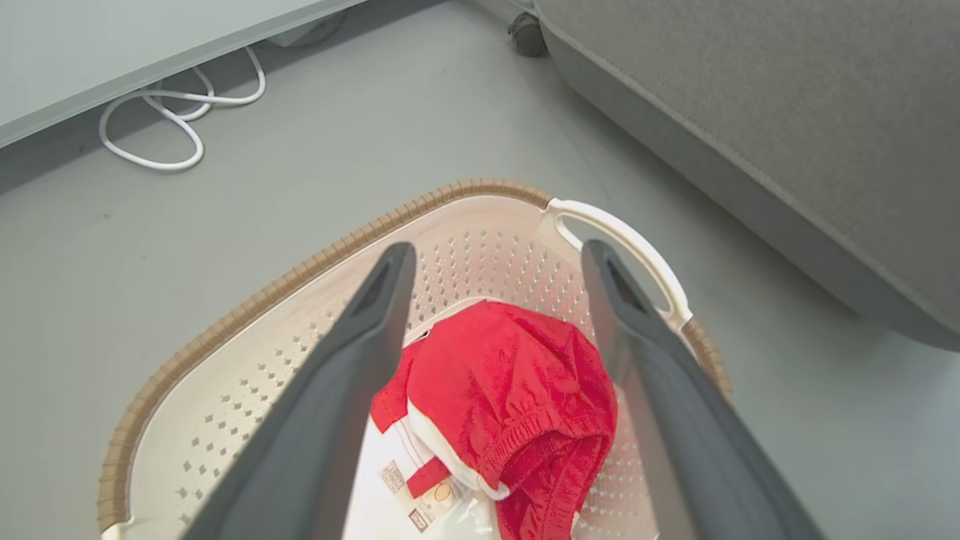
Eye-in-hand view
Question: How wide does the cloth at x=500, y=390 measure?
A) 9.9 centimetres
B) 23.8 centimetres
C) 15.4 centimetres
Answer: C) 15.4 centimetres

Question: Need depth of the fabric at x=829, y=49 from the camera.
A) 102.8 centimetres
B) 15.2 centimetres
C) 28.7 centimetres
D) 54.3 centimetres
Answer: C) 28.7 centimetres

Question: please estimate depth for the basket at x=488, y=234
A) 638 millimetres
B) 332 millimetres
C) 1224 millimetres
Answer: B) 332 millimetres

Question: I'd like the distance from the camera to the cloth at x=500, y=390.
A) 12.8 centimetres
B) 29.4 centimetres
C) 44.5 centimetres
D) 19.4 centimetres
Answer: B) 29.4 centimetres

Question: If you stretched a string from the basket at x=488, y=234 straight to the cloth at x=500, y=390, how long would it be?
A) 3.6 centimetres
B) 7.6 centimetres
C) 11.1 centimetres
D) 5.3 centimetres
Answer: C) 11.1 centimetres

